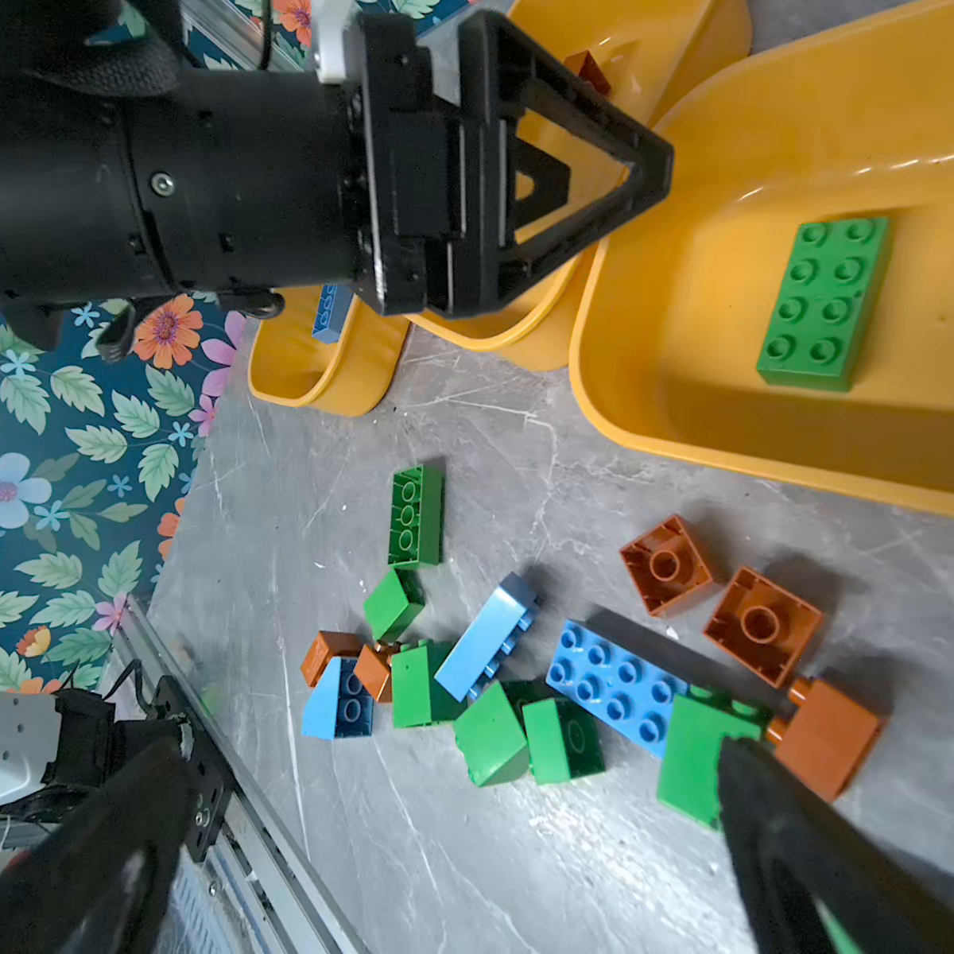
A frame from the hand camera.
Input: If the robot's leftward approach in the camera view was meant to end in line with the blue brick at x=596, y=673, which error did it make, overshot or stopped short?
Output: Overshot
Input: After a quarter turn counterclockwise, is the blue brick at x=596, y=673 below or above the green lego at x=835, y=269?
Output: Below
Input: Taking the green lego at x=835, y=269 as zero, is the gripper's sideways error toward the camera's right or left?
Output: Left
